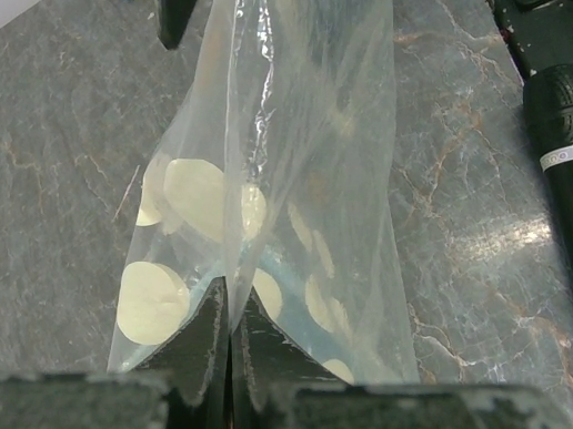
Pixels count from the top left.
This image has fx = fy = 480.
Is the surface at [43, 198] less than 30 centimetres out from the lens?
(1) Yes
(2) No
(2) No

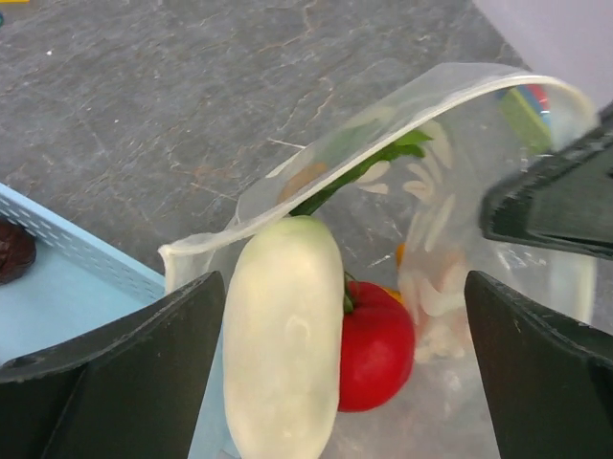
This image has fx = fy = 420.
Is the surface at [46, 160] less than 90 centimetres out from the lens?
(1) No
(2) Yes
(2) Yes

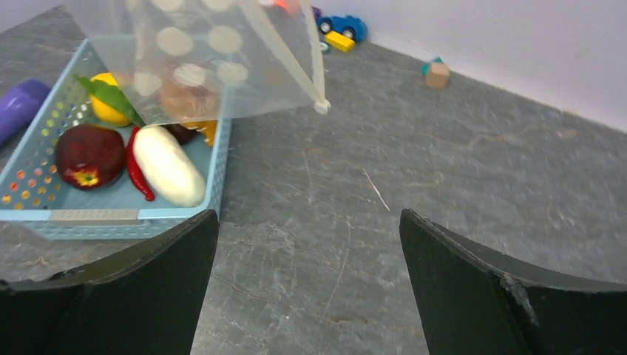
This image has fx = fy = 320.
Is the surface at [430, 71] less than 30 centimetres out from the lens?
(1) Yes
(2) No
(2) No

